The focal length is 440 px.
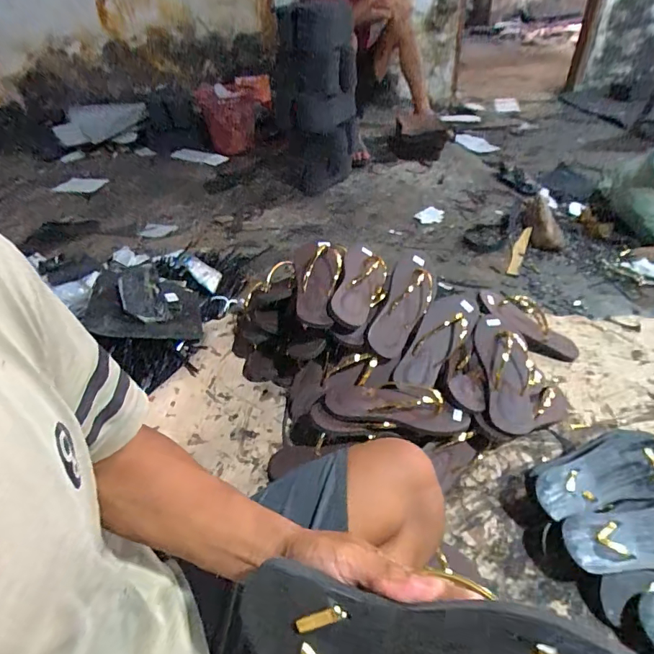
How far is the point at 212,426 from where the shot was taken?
2.625ft

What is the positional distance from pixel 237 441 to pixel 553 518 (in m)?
0.505

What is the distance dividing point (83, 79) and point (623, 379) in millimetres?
2575

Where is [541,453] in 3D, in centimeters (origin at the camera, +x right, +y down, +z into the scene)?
(36.5, 21.5, 74.1)

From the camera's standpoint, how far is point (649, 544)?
55.0cm

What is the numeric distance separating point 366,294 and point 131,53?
2182 mm

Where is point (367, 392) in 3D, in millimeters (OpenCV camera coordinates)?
(71, 114, 759)

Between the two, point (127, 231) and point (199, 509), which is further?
point (127, 231)

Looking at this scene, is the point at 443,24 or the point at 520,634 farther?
the point at 443,24

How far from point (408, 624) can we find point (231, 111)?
2.094m

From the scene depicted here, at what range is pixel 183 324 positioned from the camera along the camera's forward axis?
0.941m

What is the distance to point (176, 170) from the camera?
1.860 m

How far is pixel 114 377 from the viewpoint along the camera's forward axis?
0.351 meters

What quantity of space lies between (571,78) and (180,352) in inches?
100.36

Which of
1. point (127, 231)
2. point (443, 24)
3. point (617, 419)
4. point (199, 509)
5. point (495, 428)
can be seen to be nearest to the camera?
point (199, 509)

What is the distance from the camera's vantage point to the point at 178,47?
225.5 cm

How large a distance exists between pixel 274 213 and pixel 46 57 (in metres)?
1.621

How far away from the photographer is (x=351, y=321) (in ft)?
2.441

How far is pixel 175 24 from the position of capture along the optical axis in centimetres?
222.0

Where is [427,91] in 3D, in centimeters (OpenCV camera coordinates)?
(54.7, -128.0, 237.1)

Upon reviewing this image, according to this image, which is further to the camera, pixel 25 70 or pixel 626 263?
pixel 25 70

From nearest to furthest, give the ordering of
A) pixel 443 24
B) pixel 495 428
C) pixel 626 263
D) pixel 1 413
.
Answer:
pixel 1 413 → pixel 495 428 → pixel 626 263 → pixel 443 24

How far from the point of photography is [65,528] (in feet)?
0.819
